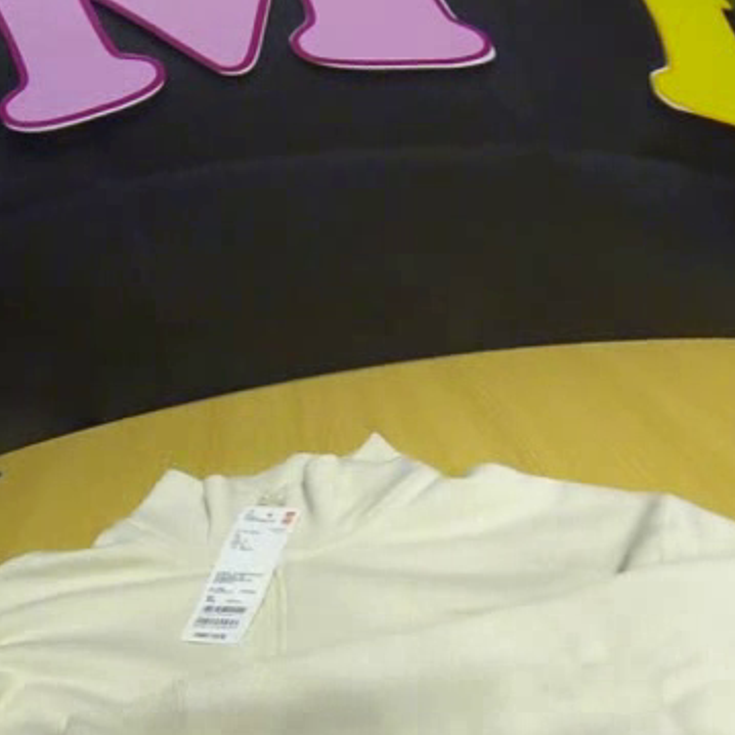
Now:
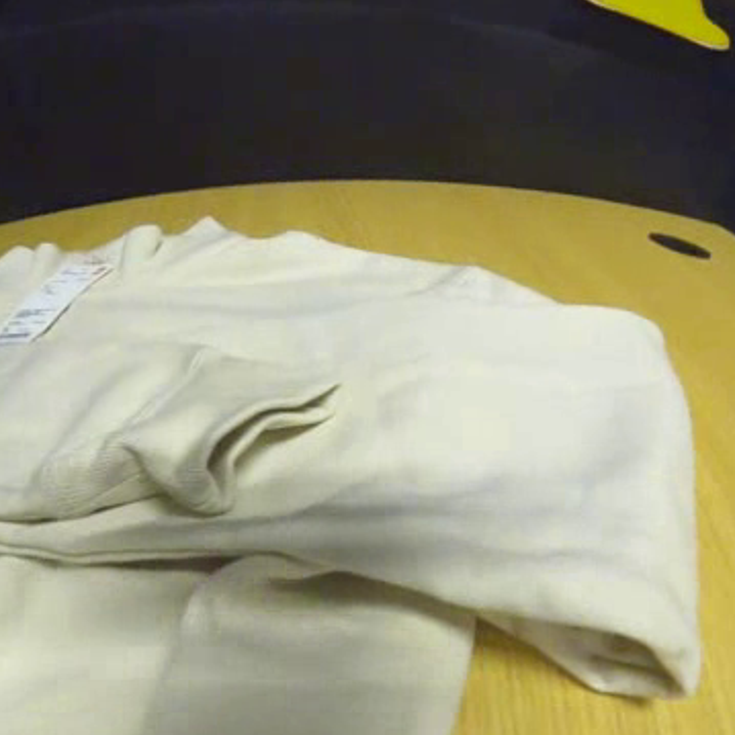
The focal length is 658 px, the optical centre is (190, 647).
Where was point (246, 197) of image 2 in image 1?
[379, 386]
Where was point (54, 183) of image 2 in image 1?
[173, 378]
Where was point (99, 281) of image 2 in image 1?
[294, 533]
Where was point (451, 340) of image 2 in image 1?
[704, 622]
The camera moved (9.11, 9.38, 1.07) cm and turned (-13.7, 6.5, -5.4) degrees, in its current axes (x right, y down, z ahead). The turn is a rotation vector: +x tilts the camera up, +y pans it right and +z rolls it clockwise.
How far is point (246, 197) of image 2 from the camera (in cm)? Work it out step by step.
Match in image 1: (379, 386)
Lens distortion: too large to triangulate
Depth by eye ≈ 46.7 cm
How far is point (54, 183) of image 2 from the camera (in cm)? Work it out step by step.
Match in image 1: (173, 378)
Lens distortion: too large to triangulate
Depth by eye ≈ 48.8 cm
